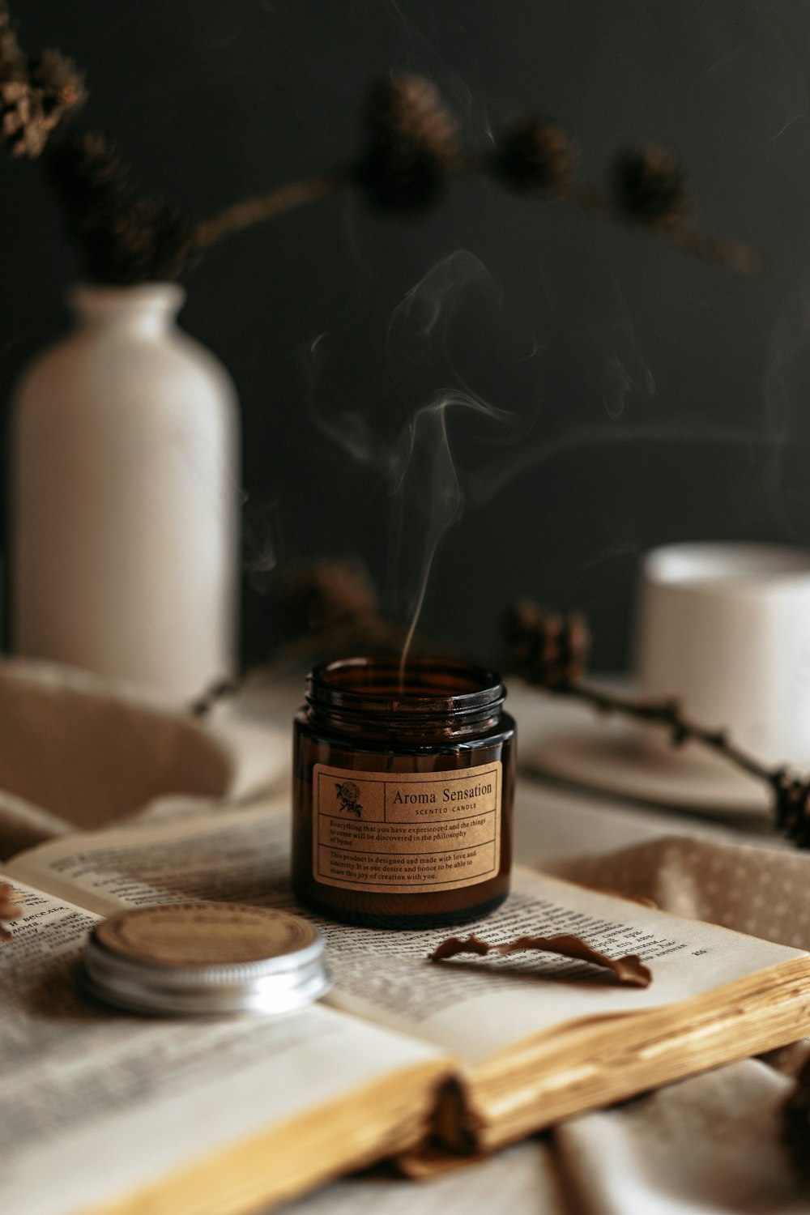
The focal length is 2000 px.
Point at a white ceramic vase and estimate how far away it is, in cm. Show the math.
Pixel: (128, 498)
Edge pixels: (121, 291), (135, 680)
Span in pixels = sqrt((135 - 121)^2 + (680 - 291)^2) = 389 px
Actual span: about 16.5 cm
Distance from the camera = focal length * actual span / span in pixels = 2000 * 16.5 / 389 = 84.8 cm
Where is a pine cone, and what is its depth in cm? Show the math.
Pixel: (407, 143)
Edge pixels: (403, 206), (411, 77)
Span in pixels = sqrt((411 - 403)^2 + (206 - 77)^2) = 129 px
Actual span: about 5.5 cm
Distance from the camera = focal length * actual span / span in pixels = 2000 * 5.5 / 129 = 85.3 cm
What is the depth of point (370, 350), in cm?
103.4
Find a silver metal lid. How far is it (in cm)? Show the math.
Pixel: (206, 959)
Edge pixels: (84, 959), (325, 961)
Span in pixels = sqrt((325 - 84)^2 + (961 - 959)^2) = 241 px
Actual span: about 6.1 cm
Distance from the camera = focal length * actual span / span in pixels = 2000 * 6.1 / 241 = 50.6 cm
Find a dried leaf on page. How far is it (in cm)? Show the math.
Pixel: (559, 947)
Edge pixels: (442, 942), (651, 974)
Span in pixels = sqrt((651 - 442)^2 + (974 - 942)^2) = 211 px
Actual span: about 5.7 cm
Distance from the camera = focal length * actual span / span in pixels = 2000 * 5.7 / 211 = 54.0 cm
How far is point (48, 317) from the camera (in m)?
1.01
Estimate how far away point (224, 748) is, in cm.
72.4
